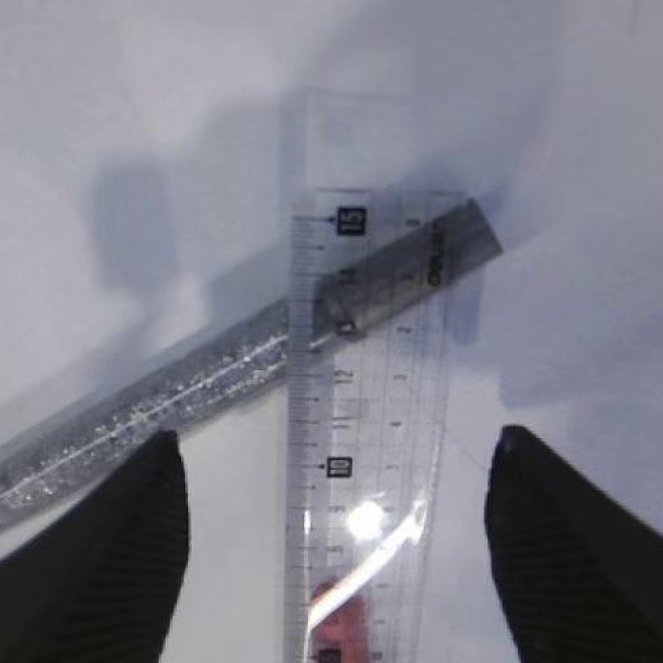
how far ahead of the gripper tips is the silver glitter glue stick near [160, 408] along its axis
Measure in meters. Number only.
0.020
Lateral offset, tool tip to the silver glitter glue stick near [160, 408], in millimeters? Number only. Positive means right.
-36
